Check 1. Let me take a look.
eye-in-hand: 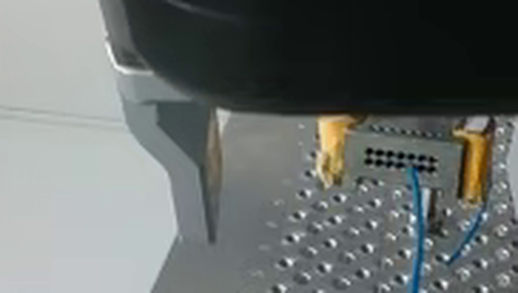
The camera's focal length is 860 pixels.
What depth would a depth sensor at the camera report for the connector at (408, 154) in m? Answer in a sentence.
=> The connector at (408, 154) is at a depth of 0.34 meters.
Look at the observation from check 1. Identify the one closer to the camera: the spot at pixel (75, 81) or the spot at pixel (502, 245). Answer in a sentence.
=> Of the spot at pixel (502, 245) and the spot at pixel (75, 81), the one nearer the lens is the spot at pixel (502, 245).
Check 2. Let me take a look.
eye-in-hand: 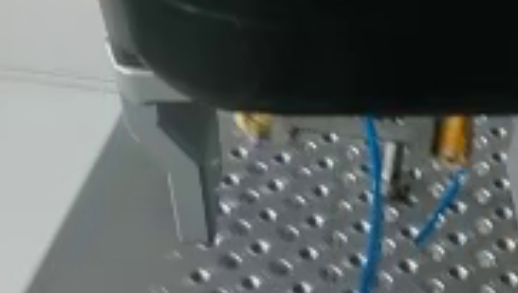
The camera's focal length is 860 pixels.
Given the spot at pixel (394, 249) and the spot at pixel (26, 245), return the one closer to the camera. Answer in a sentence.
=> When the spot at pixel (394, 249) and the spot at pixel (26, 245) are compared by distance to the camera, the closer is the spot at pixel (394, 249).
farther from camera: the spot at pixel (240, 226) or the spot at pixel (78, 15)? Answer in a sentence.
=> From the camera's viewpoint, the farther of the spot at pixel (240, 226) and the spot at pixel (78, 15) is the spot at pixel (78, 15).
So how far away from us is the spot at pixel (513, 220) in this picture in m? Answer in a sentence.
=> The spot at pixel (513, 220) sits 0.37 meters from the camera.
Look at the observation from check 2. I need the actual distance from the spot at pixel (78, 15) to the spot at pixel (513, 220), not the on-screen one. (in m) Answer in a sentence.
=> The spot at pixel (513, 220) lies at a distance from the spot at pixel (78, 15) of about 1.30 meters.
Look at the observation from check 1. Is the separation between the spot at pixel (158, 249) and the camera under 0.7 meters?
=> No
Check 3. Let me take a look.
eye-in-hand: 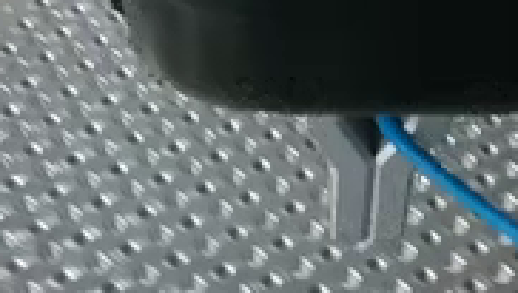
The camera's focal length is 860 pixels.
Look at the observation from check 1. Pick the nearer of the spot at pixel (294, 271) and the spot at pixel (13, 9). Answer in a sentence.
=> Between the spot at pixel (294, 271) and the spot at pixel (13, 9), the one that comes first in depth is the spot at pixel (294, 271).
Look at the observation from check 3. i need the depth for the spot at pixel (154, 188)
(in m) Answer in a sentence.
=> The range from the camera to the spot at pixel (154, 188) is 0.38 meters.
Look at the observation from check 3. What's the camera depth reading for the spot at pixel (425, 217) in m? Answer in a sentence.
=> The estimated depth of the spot at pixel (425, 217) from the camera is 0.38 meters.
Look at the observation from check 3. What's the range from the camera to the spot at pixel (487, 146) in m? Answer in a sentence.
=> The spot at pixel (487, 146) sits 0.41 meters from the camera.
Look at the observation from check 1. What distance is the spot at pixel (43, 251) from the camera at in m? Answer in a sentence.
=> The spot at pixel (43, 251) has a depth from the camera of 1.50 meters.
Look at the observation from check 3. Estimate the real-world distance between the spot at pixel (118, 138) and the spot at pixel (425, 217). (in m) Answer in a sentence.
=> Measured point to point, the spot at pixel (118, 138) and the spot at pixel (425, 217) are 0.15 meters apart.
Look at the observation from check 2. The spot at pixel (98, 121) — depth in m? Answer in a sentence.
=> The depth of the spot at pixel (98, 121) is 1.60 meters.
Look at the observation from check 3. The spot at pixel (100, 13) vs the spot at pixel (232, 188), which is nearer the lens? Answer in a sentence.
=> Of the spot at pixel (100, 13) and the spot at pixel (232, 188), nearest the camera position is the spot at pixel (232, 188).
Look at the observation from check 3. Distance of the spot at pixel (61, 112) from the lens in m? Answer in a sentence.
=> Relative to the camera, the spot at pixel (61, 112) sits at a depth of 0.42 meters.
